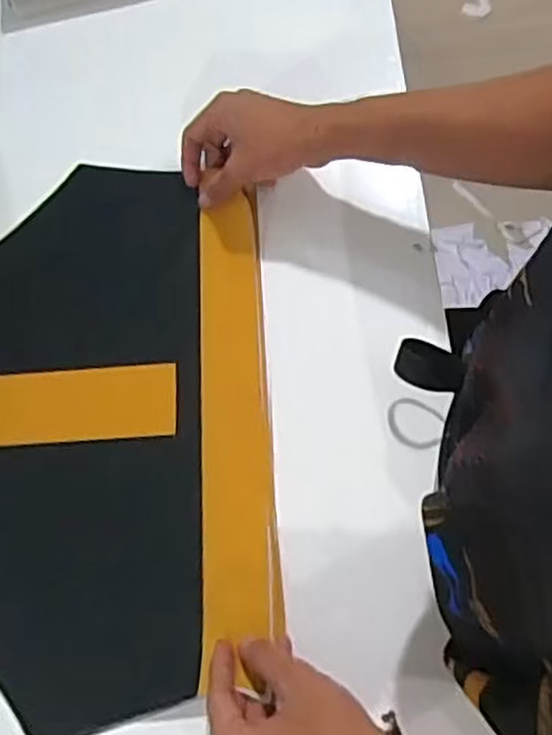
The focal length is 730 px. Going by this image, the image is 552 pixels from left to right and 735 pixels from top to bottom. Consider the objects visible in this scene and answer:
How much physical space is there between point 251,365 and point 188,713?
23.3 cm

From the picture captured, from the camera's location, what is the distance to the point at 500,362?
1.197ft

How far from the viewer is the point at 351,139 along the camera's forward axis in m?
0.513

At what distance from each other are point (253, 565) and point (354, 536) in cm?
7.3

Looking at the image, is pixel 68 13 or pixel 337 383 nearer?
pixel 337 383

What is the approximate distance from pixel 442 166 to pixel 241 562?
12.16 inches

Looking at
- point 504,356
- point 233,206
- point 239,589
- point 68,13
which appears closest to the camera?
point 504,356

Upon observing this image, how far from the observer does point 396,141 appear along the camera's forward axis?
0.501 metres

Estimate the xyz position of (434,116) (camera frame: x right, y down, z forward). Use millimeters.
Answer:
(110, -173, 480)

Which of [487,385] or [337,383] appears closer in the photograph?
[487,385]

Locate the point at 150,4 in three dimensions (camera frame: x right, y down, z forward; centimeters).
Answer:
(-13.0, -37.3, 69.7)

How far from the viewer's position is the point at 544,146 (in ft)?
1.450

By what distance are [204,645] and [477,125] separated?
1.253 feet

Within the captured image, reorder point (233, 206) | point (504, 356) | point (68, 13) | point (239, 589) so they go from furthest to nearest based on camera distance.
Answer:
point (68, 13) > point (233, 206) > point (239, 589) > point (504, 356)

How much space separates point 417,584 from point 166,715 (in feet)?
0.602

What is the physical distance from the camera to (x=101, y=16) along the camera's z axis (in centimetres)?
70.2

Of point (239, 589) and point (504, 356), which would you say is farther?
point (239, 589)

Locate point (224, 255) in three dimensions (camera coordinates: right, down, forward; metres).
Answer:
(-0.043, -0.095, 0.605)

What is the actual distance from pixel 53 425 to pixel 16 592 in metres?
0.114

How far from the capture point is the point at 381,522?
0.544m

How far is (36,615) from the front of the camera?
54.0cm

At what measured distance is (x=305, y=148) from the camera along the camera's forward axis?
52.7 cm

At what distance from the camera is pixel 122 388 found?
0.577 m
